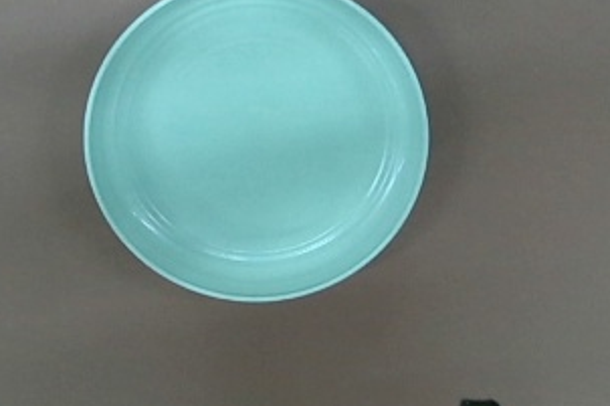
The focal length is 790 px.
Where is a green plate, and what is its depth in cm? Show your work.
Position in the image: (257, 132)
Edges: (85, 137), (427, 137)
Size in pixels = 427 - 85 = 342 px
True size: about 19.8 cm
Depth = focal length * true size / size in pixels = 790 * 19.8 / 342 = 45.7 cm
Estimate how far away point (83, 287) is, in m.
0.498
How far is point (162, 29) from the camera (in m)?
0.447
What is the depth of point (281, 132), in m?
0.472
